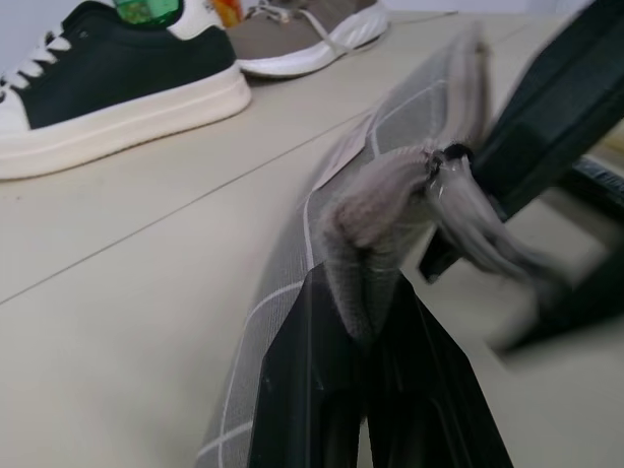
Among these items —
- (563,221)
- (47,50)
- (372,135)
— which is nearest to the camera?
(372,135)

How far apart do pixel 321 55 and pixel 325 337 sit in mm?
443

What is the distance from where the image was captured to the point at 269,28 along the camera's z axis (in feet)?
1.406

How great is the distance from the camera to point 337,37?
0.460 metres

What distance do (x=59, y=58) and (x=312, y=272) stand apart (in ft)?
1.133

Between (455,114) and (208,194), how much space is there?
0.684 feet

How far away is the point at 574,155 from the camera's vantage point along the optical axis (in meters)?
0.066

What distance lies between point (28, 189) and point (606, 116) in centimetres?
37.4

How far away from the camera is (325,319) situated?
0.064m

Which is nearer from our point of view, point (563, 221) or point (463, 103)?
point (463, 103)

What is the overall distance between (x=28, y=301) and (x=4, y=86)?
214 mm

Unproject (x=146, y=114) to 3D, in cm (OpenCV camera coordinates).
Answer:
(-14.1, -10.3, 34.2)

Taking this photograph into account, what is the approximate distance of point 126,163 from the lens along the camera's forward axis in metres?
0.328

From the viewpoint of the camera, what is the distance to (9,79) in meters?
0.320

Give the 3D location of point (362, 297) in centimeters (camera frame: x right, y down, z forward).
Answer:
(0.8, 1.0, 6.5)

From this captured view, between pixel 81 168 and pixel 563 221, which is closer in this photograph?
pixel 563 221

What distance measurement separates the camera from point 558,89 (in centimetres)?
6.6

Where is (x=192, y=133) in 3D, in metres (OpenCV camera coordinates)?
(-0.108, -0.091, 0.362)

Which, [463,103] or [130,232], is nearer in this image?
[463,103]

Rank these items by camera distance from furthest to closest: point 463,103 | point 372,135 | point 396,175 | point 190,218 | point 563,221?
point 190,218 → point 563,221 → point 372,135 → point 463,103 → point 396,175

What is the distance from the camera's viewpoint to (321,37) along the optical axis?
44.6cm

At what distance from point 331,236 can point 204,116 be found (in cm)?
33.3

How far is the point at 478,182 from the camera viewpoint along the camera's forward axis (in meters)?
0.066
